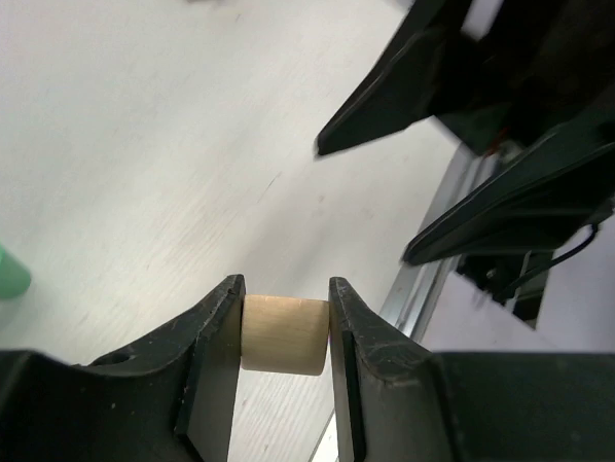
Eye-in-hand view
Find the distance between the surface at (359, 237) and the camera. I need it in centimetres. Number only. 40.9
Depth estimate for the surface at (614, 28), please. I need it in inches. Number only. 5.6
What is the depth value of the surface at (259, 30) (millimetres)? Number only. 466
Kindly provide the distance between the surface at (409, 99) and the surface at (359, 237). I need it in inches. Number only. 8.5
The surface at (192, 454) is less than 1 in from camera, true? No.
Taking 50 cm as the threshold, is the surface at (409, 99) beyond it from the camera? No.
